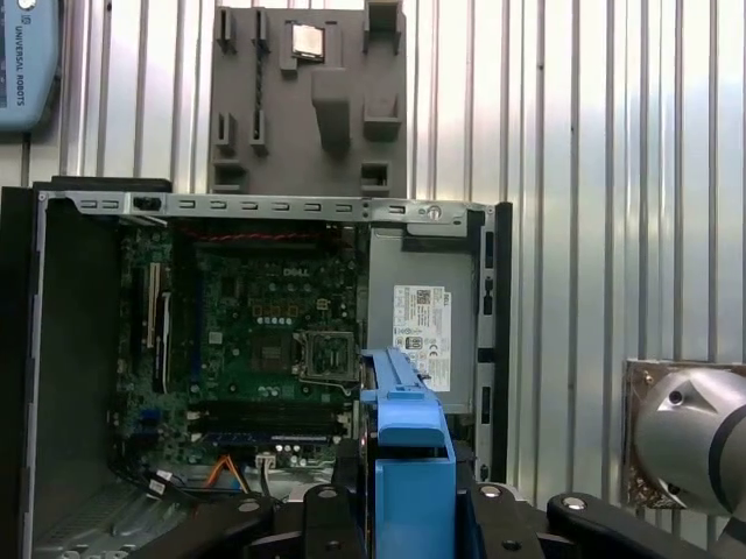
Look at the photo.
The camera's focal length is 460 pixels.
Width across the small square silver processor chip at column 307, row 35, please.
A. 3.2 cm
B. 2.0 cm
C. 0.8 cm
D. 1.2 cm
A
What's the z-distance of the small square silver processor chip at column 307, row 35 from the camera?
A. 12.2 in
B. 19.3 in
B
